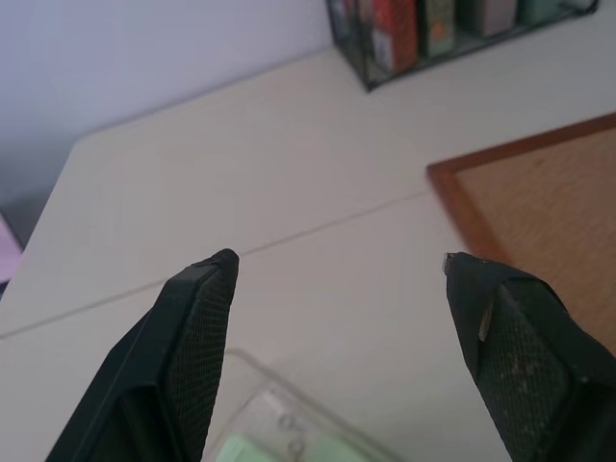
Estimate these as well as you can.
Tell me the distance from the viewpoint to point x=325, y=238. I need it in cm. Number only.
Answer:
33.1
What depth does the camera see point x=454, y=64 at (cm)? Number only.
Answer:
46.7
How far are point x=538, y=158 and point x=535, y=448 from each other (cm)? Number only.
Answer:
31.1
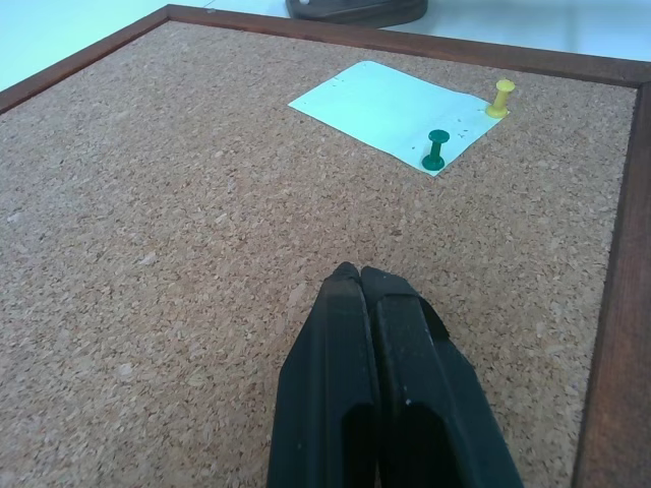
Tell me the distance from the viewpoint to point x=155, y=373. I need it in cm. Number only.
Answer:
9.5
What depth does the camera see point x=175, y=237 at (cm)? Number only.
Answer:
12.4
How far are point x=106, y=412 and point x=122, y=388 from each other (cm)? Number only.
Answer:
0.6
